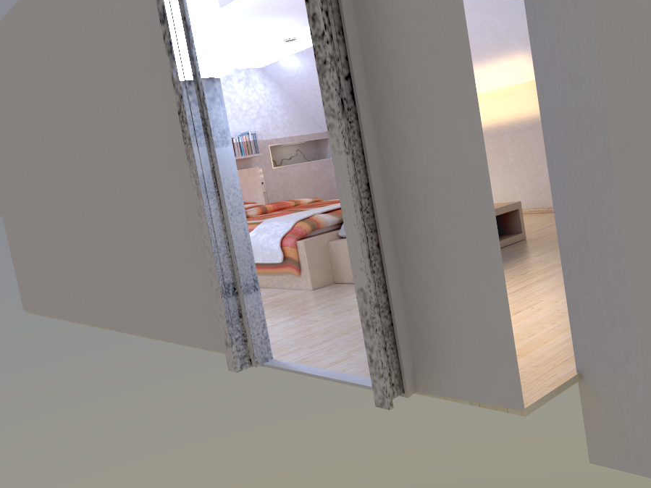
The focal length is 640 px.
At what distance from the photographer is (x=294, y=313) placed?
154 inches

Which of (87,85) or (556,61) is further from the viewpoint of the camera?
(87,85)

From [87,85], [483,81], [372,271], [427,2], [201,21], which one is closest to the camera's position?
[427,2]

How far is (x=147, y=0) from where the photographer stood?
3.16 metres

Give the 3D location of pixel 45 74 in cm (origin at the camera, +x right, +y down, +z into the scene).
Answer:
(-194, -118, 441)

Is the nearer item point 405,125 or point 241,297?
point 405,125

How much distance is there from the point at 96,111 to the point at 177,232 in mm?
1068

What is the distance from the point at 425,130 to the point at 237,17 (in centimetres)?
457

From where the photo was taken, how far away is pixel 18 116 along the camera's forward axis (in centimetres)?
506

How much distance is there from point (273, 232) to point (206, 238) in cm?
193

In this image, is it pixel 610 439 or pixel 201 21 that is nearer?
pixel 610 439

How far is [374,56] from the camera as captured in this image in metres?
2.12

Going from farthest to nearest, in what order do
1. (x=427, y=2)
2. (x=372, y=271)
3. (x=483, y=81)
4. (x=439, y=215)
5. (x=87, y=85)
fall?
(x=483, y=81)
(x=87, y=85)
(x=372, y=271)
(x=439, y=215)
(x=427, y=2)

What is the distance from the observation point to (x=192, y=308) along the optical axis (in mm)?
3471

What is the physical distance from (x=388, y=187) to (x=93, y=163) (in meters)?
2.58

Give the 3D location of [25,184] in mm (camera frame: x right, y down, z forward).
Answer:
(-2489, -490, 5274)

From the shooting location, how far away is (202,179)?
9.22 feet

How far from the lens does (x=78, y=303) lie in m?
4.87

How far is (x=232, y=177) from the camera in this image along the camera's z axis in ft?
9.40

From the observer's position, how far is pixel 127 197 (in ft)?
12.5

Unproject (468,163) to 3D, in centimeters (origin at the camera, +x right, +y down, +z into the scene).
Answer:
(43, -24, 193)

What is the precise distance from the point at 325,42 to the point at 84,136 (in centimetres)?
261

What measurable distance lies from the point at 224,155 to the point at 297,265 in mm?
1824
